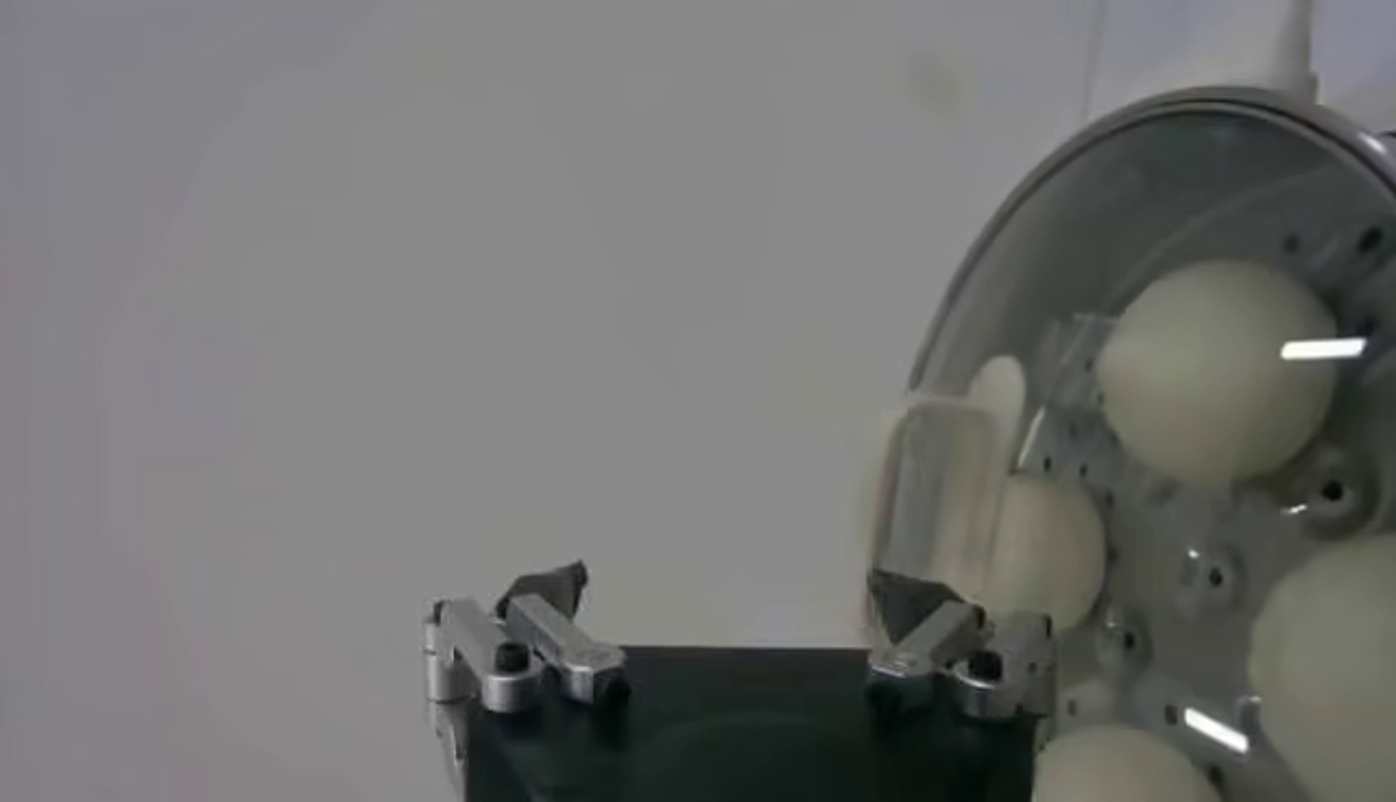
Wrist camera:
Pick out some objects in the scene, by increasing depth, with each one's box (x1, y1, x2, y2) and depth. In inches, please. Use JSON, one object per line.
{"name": "white egg", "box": [1097, 262, 1335, 486], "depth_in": 9.5}
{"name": "glass lid", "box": [877, 89, 1396, 802], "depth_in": 9.9}
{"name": "white egg", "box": [982, 475, 1106, 630], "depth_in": 12.1}

